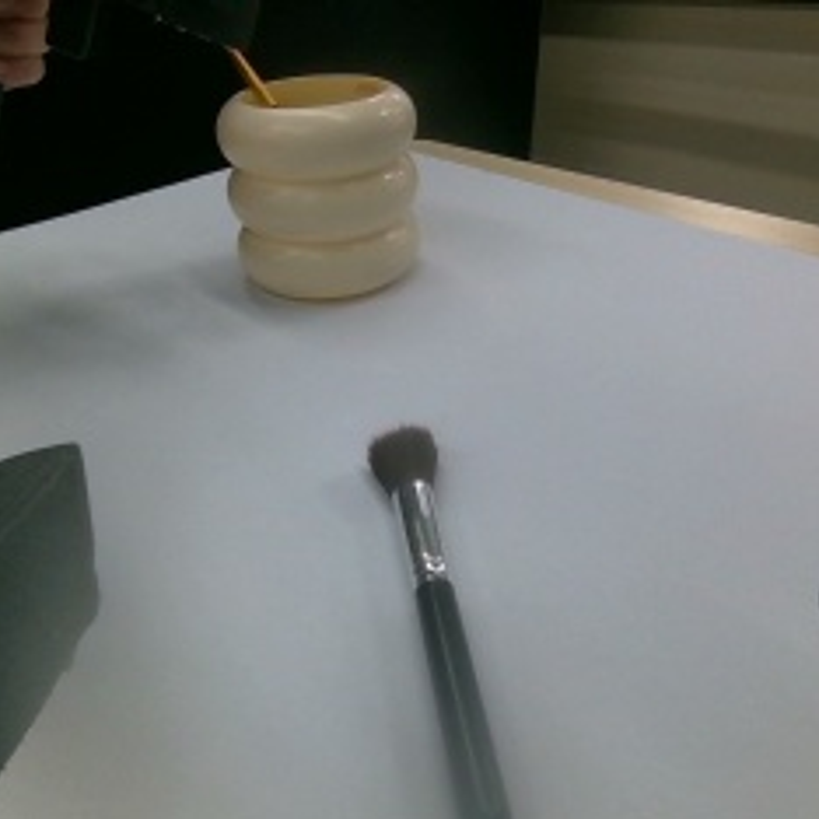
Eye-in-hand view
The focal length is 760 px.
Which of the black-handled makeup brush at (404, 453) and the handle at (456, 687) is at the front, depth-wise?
The handle

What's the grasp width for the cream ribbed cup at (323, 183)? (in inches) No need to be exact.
About 4 inches

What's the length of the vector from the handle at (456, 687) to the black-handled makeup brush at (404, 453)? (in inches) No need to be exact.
About 4 inches

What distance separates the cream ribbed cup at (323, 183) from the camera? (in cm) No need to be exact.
About 37 centimeters

